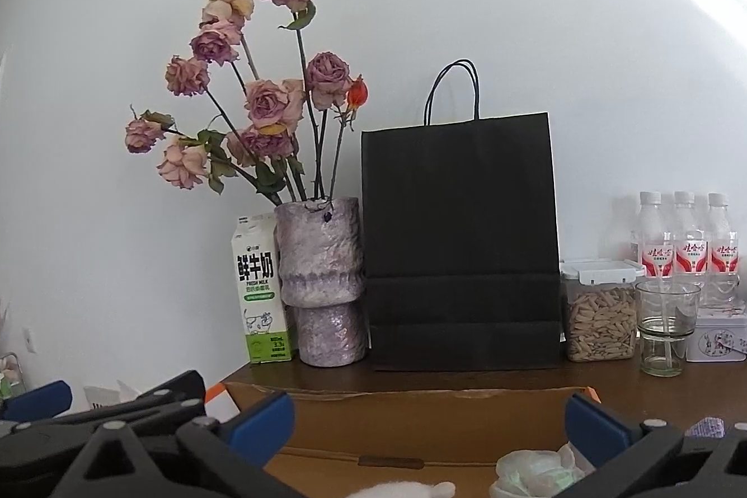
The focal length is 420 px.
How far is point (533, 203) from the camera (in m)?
0.491
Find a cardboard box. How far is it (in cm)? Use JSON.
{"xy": [351, 442], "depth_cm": 34.7}
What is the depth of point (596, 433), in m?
0.106
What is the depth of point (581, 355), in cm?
53.1
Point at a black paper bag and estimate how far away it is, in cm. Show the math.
Location: (463, 273)
Endpoints: (363, 219), (555, 211)
Apparent size = sqrt((555 - 363)^2 + (219 - 211)^2) = 192 px
Real size ≈ 24.7 cm
Distance from the camera = focal length * real size / apparent size = 420 * 24.7 / 192 = 54.0 cm
